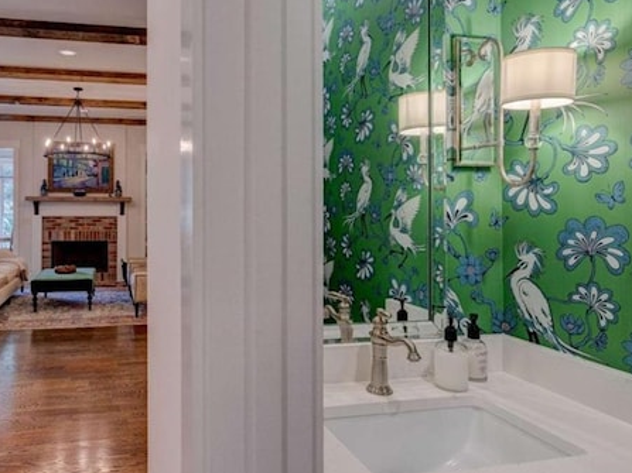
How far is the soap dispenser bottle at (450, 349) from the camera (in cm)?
141.2
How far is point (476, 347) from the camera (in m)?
1.49
